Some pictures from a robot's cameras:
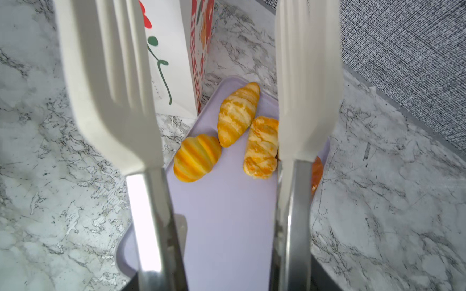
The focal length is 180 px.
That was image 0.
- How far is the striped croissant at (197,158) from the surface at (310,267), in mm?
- Roughly 243 millimeters.
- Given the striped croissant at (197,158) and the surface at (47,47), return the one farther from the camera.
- the surface at (47,47)
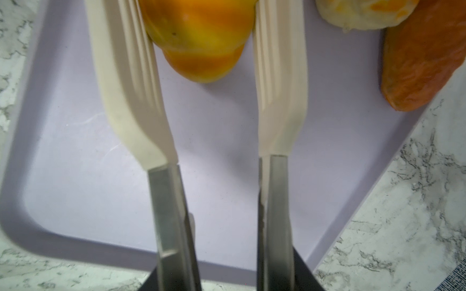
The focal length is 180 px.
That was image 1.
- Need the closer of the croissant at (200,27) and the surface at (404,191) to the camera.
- It's the croissant at (200,27).
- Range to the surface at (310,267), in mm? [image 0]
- Depth: 66 millimeters.
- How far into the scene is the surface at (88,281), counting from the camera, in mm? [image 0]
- It's about 283 millimeters away.
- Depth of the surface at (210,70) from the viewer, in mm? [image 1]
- That's 95 millimeters.
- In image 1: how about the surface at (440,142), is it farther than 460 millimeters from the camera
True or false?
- False
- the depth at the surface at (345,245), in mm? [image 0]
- Its depth is about 354 millimeters.
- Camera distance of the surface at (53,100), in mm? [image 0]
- The surface at (53,100) sits about 325 millimeters away.
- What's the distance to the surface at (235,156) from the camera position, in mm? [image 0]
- The camera is 354 millimeters from the surface at (235,156).
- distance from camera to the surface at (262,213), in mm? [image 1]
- 70 millimeters or so.
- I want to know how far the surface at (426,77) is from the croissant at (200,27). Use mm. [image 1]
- Around 162 millimeters, point to point.
